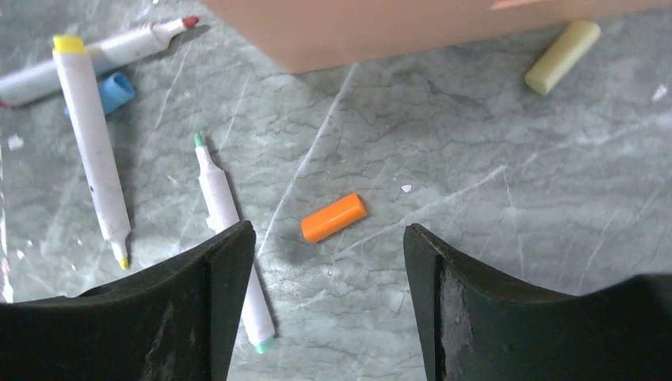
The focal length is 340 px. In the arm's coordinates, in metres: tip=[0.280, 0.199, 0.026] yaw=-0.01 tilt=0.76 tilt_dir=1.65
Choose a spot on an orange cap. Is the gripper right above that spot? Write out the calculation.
Orange cap: at (346, 210)
Going straight down, the gripper lands at: (333, 224)
Error right in the image ~ 0.006 m
Error up in the image ~ 0.007 m
Image right, in the arm's axes = (cos(yaw), sin(yaw)) = (cos(-0.01), sin(-0.01)) = (1.000, -0.010)
Image up, in the arm's axes = (-sin(yaw), cos(yaw)) = (0.010, 1.000)
Move = error right * image right + error up * image up = 0.006 * (1.000, -0.010) + 0.007 * (0.010, 1.000) = (0.006, 0.007) m
Goal = tip + move = (0.280, 0.199) + (0.006, 0.007) = (0.286, 0.206) m
Length of the move = sqrt(0.006**2 + 0.007**2) = 0.009 m
Lined up (within 0.02 m)? 0.009 < 0.02, so yes
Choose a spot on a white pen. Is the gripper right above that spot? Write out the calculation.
White pen: at (26, 85)
Going straight down, the gripper lands at: (333, 224)
Error right in the image ~ -0.147 m
Error up in the image ~ 0.067 m
Image right, in the arm's axes = (cos(yaw), sin(yaw)) = (cos(-0.01), sin(-0.01)) = (1.000, -0.010)
Image up, in the arm's axes = (-sin(yaw), cos(yaw)) = (0.010, 1.000)
Move = error right * image right + error up * image up = -0.147 * (1.000, -0.010) + 0.067 * (0.010, 1.000) = (-0.146, 0.068) m
Goal = tip + move = (0.280, 0.199) + (-0.146, 0.068) = (0.134, 0.267) m
Length of the move = sqrt((-0.146)**2 + 0.068**2) = 0.161 m
Lined up (within 0.02 m)? 0.161 >= 0.02, so no
